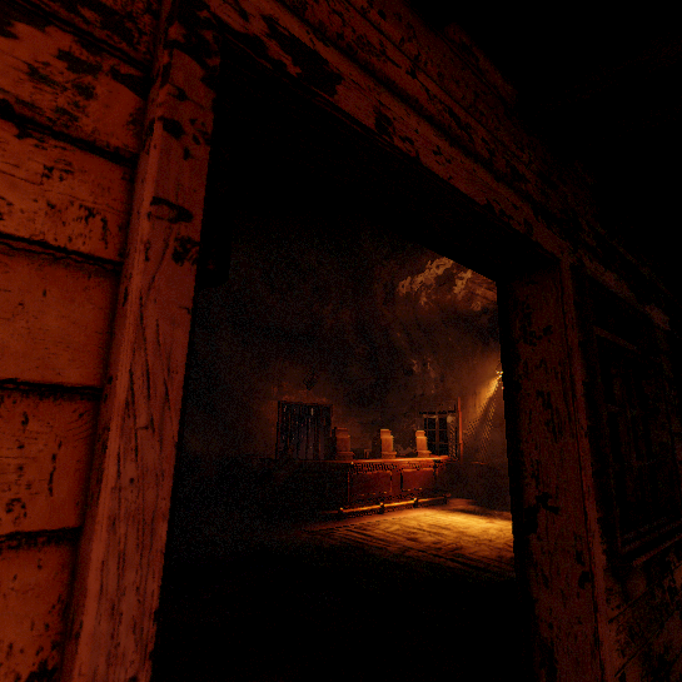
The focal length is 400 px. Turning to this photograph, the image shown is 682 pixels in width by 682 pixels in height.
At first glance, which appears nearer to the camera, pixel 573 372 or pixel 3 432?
pixel 3 432

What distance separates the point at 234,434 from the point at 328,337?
336 cm

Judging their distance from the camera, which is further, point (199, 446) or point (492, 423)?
point (492, 423)

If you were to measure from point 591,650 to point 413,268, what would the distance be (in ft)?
17.0

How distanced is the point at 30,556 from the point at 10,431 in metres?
0.18

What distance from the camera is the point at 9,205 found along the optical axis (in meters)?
0.62

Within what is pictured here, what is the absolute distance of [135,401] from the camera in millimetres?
585

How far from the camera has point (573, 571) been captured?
151 cm

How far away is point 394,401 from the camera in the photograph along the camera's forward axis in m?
12.0

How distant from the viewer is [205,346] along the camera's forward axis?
902 cm

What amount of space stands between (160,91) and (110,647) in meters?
0.84

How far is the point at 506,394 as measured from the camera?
71.7 inches

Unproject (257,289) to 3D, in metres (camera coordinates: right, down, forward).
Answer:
(-1.48, -0.90, 7.20)

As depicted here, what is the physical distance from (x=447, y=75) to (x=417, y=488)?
811cm

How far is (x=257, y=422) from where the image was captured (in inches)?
374

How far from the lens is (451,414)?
10298 millimetres

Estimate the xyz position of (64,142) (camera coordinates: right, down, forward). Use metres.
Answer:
(-0.47, -0.34, 0.70)

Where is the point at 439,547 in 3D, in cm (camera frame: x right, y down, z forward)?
(130, 270, 516)

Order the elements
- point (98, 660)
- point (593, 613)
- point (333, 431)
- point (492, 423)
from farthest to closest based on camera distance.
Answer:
point (492, 423) > point (333, 431) > point (593, 613) > point (98, 660)

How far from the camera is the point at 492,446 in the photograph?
9327mm

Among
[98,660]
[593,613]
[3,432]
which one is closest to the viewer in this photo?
[98,660]

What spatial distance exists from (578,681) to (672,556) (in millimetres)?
1627
